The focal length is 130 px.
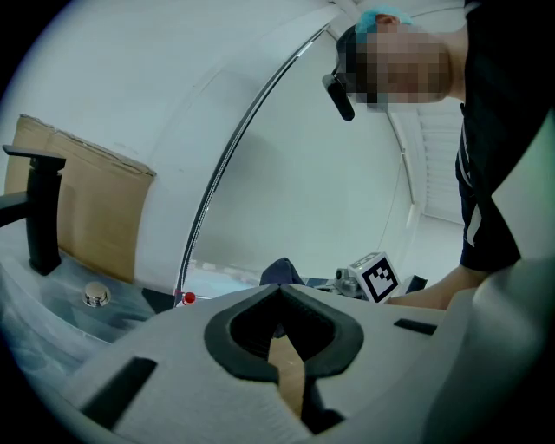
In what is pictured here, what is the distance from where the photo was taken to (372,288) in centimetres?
16.7

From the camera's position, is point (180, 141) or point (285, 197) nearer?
point (180, 141)

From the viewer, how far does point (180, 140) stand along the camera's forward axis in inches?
7.06

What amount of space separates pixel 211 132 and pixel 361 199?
1.00 meters

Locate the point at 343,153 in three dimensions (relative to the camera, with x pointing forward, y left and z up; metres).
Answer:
(0.694, -0.409, 0.412)

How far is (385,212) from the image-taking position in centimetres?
119.6

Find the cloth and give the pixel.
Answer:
(280,272)

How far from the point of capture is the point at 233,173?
0.44 meters

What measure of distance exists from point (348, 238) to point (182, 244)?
0.95 metres

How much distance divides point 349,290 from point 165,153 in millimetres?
397

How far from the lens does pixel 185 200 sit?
207mm

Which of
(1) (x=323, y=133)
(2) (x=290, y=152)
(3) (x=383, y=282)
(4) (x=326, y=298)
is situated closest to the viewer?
(4) (x=326, y=298)

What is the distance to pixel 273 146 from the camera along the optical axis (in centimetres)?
48.5

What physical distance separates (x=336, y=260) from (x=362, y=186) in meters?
0.58

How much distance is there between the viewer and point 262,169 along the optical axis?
48.4cm

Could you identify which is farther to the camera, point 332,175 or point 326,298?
point 332,175

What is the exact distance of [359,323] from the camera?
0.163 feet

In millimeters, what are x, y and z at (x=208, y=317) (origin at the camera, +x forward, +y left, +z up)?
(56, 36, -52)
